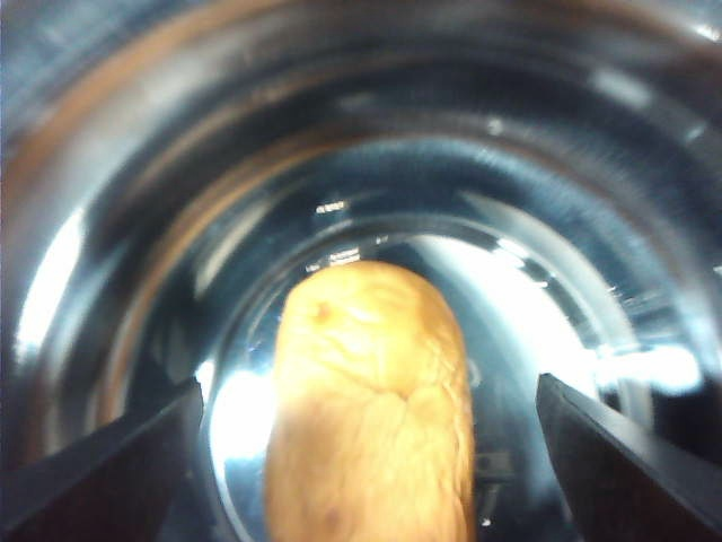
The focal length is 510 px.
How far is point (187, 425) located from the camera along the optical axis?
113mm

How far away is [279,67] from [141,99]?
1.28 inches

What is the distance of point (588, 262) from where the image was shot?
0.152 metres

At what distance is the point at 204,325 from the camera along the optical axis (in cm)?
16.8

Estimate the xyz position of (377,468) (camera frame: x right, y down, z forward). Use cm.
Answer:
(0.1, 4.1, 10.5)

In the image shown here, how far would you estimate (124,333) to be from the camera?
151 millimetres

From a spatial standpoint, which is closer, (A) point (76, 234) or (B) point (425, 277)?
(A) point (76, 234)

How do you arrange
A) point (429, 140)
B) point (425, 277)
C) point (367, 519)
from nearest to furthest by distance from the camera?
point (367, 519)
point (429, 140)
point (425, 277)

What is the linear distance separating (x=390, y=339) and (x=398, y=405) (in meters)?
0.015

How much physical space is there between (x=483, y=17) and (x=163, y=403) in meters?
0.107

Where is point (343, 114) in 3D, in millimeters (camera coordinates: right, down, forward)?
(-7, -42, 139)

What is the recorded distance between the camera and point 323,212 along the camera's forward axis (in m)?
0.165

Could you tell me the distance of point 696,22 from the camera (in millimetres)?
96

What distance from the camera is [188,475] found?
16.1cm

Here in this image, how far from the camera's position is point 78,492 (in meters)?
0.078

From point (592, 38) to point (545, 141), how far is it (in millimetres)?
30

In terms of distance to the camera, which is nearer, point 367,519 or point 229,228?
point 367,519

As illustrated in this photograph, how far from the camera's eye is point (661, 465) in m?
0.083

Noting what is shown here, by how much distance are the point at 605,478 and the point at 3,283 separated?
0.438 feet

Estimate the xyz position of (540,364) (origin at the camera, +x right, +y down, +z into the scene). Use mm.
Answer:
(57, 32, 171)

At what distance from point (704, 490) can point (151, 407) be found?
0.100 m

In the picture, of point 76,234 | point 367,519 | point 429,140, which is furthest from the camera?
point 429,140

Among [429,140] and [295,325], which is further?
[429,140]
